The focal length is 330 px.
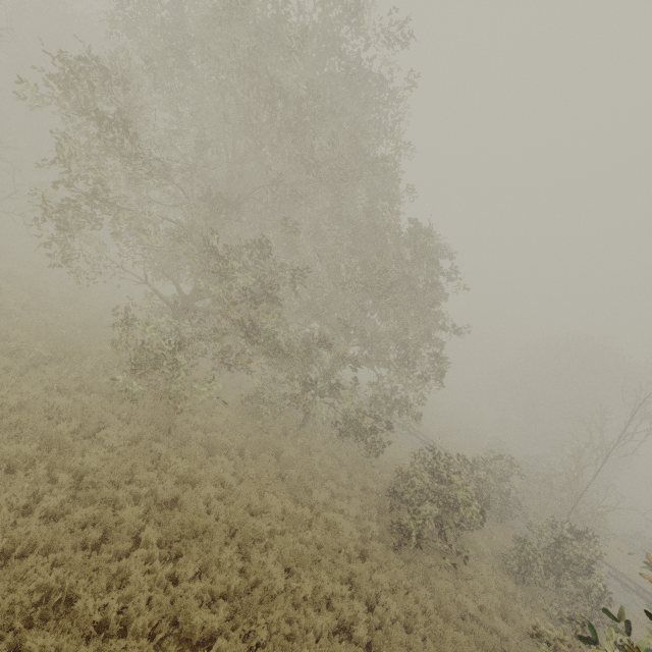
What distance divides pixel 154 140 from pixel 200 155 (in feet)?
5.26

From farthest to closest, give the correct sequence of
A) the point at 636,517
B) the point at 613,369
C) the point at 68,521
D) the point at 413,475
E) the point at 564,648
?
the point at 636,517
the point at 613,369
the point at 413,475
the point at 564,648
the point at 68,521

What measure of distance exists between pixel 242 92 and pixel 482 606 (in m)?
18.8

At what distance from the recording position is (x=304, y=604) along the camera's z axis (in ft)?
25.0

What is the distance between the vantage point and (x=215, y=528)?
318 inches

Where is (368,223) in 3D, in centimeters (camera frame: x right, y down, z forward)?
(181, -438, 1394)

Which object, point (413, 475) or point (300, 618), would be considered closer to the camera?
point (300, 618)

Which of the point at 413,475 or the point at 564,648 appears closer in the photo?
the point at 564,648

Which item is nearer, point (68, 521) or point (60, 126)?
point (68, 521)

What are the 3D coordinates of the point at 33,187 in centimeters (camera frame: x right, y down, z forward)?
(-2034, -959, 2264)

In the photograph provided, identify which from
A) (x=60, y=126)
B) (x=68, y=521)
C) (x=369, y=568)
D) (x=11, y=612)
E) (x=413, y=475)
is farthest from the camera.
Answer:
(x=60, y=126)

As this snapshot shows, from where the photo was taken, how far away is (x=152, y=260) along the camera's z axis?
1484 centimetres

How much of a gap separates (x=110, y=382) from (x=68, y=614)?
8.01 meters

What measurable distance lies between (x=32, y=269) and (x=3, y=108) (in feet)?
42.3

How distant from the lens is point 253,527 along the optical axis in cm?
876

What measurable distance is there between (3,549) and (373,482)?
12.6 metres

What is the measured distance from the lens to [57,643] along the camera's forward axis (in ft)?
16.1

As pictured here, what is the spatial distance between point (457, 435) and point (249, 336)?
3029 cm

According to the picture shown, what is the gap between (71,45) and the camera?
71.4 ft

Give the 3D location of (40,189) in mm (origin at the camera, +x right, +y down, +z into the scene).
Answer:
(-8320, -3960, 9492)

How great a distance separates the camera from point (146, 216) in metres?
10.5

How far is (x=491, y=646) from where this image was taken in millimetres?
9039
